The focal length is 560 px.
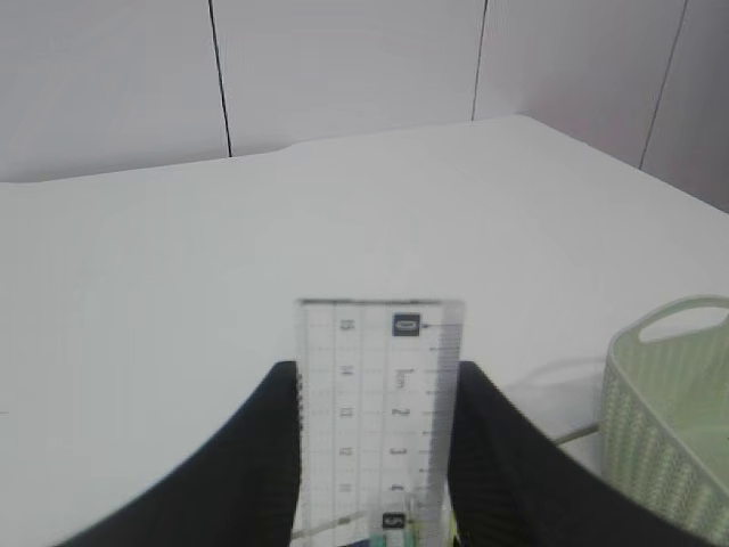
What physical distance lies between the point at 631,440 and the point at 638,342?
0.214ft

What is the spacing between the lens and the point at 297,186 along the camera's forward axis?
70.9cm

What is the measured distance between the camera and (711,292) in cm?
51.5

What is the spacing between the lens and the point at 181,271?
1.780ft

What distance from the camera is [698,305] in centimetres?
34.5

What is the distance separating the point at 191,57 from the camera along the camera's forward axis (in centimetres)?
73.3

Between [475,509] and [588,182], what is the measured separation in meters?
0.693

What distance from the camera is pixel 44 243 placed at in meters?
0.589

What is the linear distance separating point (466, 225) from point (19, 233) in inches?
19.04

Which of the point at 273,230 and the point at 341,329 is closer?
the point at 341,329

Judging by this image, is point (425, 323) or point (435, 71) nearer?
point (425, 323)

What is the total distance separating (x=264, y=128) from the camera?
32.10 inches

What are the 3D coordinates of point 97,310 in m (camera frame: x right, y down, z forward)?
(-0.233, 0.049, 0.491)

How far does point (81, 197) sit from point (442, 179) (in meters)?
0.446

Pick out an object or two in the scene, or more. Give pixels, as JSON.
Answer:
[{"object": "clear ruler", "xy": [378, 399]}]

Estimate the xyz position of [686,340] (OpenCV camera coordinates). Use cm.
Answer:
(19.7, 5.3, 34.7)

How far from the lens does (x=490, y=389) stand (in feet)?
0.341

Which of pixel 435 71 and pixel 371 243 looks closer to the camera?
pixel 371 243
